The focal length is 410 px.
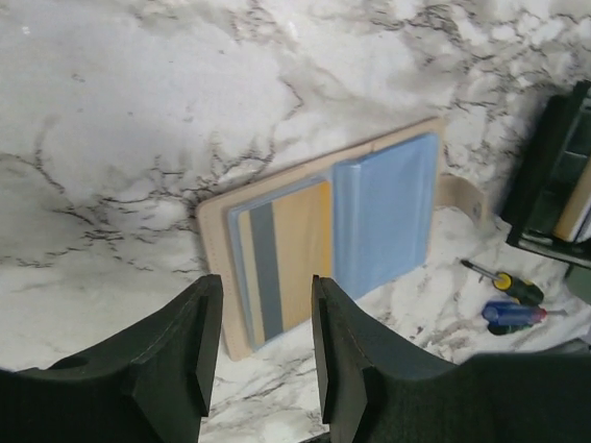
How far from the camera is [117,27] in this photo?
0.449 feet

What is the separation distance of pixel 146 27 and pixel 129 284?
0.104 metres

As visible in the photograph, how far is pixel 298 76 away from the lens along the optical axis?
0.184 meters

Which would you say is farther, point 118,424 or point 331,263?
point 331,263

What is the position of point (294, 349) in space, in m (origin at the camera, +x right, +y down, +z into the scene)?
(-0.001, 0.084, 0.264)

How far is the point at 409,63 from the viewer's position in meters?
0.217

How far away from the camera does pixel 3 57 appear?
12.3 cm

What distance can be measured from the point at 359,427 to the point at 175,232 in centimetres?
13.5

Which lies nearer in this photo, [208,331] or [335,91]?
[208,331]

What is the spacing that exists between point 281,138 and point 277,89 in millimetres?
22

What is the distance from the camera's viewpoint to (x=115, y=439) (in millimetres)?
57

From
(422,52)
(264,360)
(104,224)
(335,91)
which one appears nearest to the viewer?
(104,224)

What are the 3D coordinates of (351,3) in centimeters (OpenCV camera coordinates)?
(2.5, -9.6, 18.3)

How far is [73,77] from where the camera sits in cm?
13.5

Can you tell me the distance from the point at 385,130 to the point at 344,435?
17.9 cm

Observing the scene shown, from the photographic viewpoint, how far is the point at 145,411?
0.066 meters

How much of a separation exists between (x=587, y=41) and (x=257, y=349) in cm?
32.0

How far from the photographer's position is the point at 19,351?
163mm

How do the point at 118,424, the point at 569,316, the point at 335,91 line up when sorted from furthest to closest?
1. the point at 569,316
2. the point at 335,91
3. the point at 118,424

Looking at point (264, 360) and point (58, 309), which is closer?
point (58, 309)

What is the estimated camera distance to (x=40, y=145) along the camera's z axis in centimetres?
13.8

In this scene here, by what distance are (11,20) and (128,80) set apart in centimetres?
3.7

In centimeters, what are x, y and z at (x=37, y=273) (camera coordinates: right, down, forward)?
(-10.0, 2.0, 15.4)
